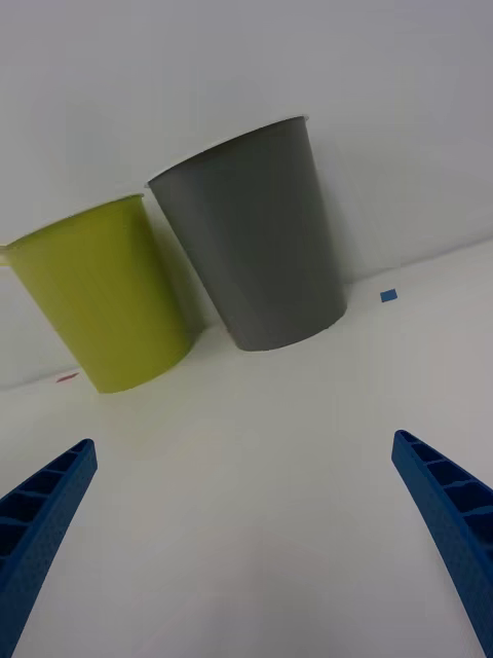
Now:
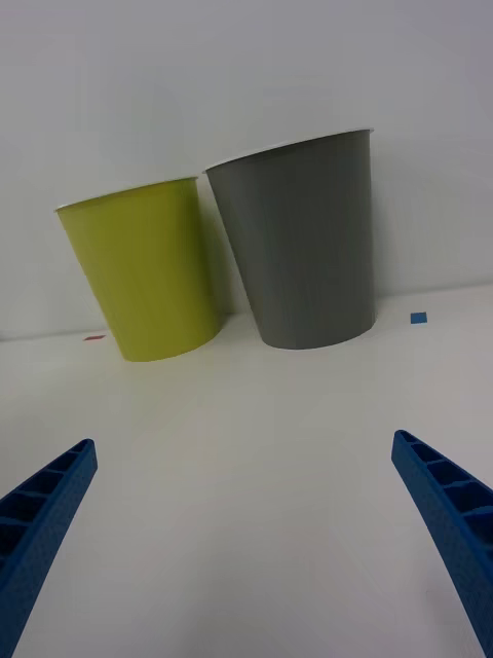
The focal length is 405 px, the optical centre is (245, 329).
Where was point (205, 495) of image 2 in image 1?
[200, 518]
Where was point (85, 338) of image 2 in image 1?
[58, 380]
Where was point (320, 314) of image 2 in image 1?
[290, 309]
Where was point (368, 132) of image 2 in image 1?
[303, 119]
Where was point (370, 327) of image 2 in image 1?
[342, 314]
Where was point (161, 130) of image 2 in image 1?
[98, 153]
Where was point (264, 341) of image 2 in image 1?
[240, 348]
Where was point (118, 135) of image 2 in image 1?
[54, 165]
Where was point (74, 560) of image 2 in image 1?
[65, 622]
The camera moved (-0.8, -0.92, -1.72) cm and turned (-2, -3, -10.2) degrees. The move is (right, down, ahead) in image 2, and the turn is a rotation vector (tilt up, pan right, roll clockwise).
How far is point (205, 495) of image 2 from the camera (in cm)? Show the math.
Same point in image 1: (200, 518)
Lens distortion: small
Without the rotation = (200, 518) rotated by (2, 3, 10.2) degrees = (191, 491)
Disparity in x = 191 - 205 = -14 px
Pixels from centre = 191 - 245 = -54 px
Depth = (focal length * move right - pixels from centre * move ahead) / disparity = (405 * (-0.8) - (-54) * (-1.72)) / (-14) = (-324 - 92.88) / (-14) = -416.88 / (-14) = 29.8 cm
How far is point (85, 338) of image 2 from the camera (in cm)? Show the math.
Same point in image 1: (58, 380)
Lens distortion: small
Without the rotation = (58, 380) rotated by (2, 3, 10.2) degrees = (79, 334)
Disparity in x = 79 - 85 = -6 px, too small to triangulate
Depth by eye: about 76.8 cm
